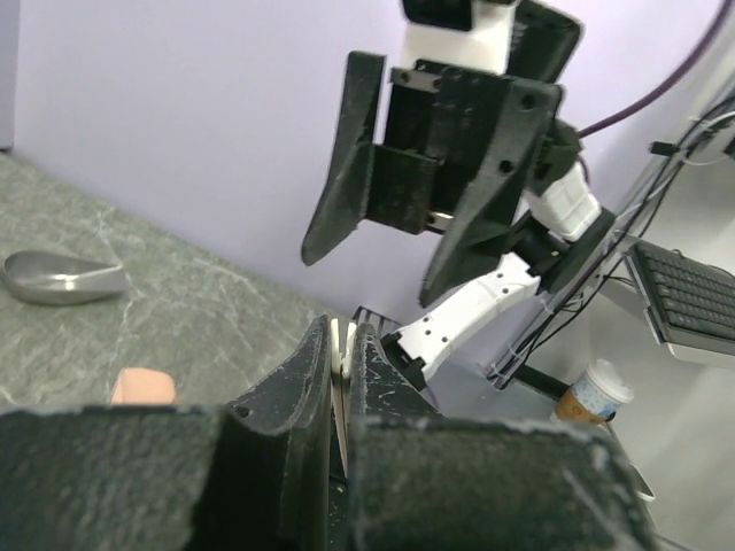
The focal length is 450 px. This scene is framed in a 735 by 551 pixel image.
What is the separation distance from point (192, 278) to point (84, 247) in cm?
16.4

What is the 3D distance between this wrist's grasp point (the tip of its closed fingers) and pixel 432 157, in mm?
151

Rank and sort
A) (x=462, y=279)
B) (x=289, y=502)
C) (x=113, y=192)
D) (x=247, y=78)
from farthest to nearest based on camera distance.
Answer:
(x=113, y=192) → (x=247, y=78) → (x=462, y=279) → (x=289, y=502)

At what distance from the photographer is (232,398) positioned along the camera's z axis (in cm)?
58.0

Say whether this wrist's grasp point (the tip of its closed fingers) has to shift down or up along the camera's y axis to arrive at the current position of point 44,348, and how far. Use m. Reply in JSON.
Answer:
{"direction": "down", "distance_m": 0.064}

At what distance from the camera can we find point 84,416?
0.114 ft

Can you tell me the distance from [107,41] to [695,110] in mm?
909

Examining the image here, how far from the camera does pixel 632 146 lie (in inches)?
27.20

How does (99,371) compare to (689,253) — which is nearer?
(99,371)

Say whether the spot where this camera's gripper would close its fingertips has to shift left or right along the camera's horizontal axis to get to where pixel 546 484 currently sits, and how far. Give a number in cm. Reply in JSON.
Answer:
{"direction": "right", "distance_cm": 1.8}

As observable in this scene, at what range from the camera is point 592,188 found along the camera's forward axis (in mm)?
728

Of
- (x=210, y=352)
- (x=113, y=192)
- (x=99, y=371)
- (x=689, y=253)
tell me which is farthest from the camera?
(x=113, y=192)

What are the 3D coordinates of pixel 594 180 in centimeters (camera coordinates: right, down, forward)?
(36.9, -15.8, 72.2)

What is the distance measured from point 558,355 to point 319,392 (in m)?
0.963

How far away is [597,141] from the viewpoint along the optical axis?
69.6cm

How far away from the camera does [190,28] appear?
691 millimetres

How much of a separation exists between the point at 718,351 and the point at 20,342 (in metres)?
0.873

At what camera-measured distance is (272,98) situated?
0.720m

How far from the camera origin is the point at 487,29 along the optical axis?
238 millimetres

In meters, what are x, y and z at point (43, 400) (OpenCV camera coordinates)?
(-0.343, 0.129, 0.472)

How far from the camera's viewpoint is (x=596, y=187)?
0.726m

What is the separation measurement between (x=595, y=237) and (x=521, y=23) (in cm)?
33.1

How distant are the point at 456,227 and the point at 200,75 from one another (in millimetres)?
665

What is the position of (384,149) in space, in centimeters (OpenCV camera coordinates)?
(1.1, -7.8, 27.1)

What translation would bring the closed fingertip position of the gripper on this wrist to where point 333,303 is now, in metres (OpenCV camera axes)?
(-0.057, 0.031, 0.732)

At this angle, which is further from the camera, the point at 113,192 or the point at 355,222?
the point at 113,192

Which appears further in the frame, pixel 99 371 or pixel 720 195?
pixel 720 195
